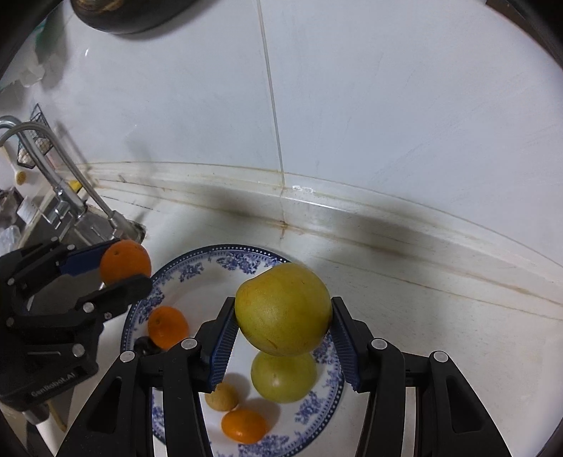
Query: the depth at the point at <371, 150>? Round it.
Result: 6 in
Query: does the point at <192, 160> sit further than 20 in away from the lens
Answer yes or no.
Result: no
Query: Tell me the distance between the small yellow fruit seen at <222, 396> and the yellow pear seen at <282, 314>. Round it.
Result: 4 in
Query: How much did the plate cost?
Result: Can't tell from the photo.
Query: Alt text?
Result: A black gripper holds a round fruit above a plate of fruit beside a kitchen sink.
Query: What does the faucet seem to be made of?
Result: Shiny metal.
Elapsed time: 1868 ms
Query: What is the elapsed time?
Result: 1868 ms
